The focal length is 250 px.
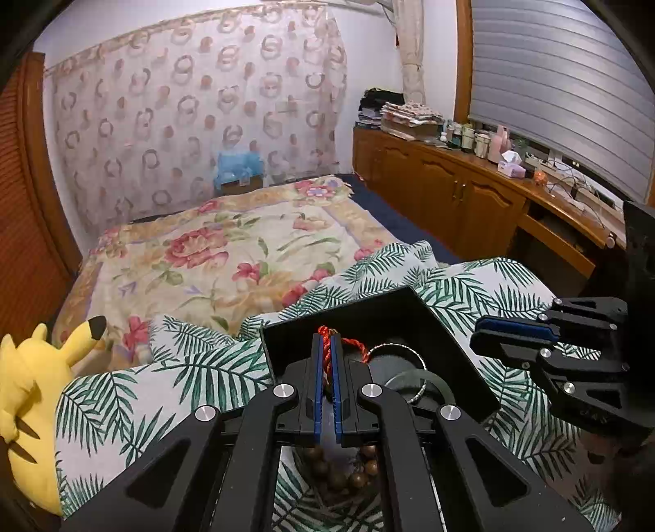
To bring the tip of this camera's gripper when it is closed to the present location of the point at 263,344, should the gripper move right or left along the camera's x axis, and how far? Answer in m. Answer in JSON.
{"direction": "left", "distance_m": 0.042}

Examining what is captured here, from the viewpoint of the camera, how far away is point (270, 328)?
172 millimetres

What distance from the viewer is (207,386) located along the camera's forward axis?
0.189 meters

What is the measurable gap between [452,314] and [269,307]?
46.0cm

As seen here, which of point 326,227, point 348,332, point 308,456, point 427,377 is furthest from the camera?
point 326,227

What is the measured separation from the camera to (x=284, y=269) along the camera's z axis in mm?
763

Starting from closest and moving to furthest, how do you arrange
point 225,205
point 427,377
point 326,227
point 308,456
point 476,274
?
1. point 308,456
2. point 427,377
3. point 476,274
4. point 326,227
5. point 225,205

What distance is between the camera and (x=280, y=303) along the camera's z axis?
2.051 ft

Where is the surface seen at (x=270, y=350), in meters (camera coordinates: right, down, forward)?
(-0.041, 0.053, 0.176)

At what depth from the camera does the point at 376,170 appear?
182.9 cm

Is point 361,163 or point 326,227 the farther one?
point 361,163

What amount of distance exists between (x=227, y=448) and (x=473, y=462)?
72 millimetres

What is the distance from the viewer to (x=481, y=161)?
1.124 meters

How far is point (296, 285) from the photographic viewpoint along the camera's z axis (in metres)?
0.681

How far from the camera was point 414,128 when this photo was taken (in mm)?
1346

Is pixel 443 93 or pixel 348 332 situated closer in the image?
pixel 348 332

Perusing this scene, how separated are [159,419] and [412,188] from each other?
5.630ft

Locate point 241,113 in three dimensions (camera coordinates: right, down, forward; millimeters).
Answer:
(-623, -1195, 1461)

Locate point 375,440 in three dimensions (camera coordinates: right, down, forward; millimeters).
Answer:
(15, 50, 66)

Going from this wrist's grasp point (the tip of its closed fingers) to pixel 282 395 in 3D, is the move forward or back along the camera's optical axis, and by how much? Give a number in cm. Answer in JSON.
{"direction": "back", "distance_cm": 5.4}

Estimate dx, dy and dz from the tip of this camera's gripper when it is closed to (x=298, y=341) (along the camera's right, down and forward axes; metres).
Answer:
(-0.022, 0.013, 0.057)

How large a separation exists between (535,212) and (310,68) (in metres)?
1.766

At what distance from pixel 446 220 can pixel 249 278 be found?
119.2cm

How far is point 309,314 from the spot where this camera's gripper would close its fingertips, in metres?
0.053

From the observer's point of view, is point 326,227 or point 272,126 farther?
point 272,126

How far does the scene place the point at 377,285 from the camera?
23.49 inches

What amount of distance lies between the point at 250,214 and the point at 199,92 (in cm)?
115.2
